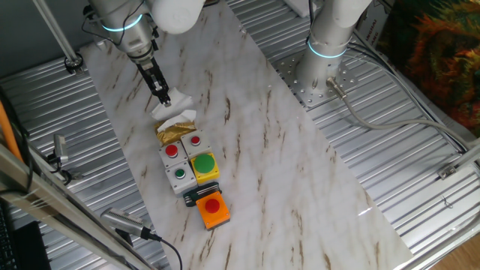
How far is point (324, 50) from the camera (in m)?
1.069
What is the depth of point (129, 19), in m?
0.779
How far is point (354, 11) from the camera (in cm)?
93.3
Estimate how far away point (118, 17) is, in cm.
76.3
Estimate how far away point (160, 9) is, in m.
0.676
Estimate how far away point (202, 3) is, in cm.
70.5
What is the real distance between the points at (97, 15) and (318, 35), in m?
0.616
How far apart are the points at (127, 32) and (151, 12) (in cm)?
13.7
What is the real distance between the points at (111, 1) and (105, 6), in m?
0.018
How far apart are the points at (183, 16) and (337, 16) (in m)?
0.456
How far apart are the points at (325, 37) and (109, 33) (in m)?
0.600
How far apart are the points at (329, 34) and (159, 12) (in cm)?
53.8
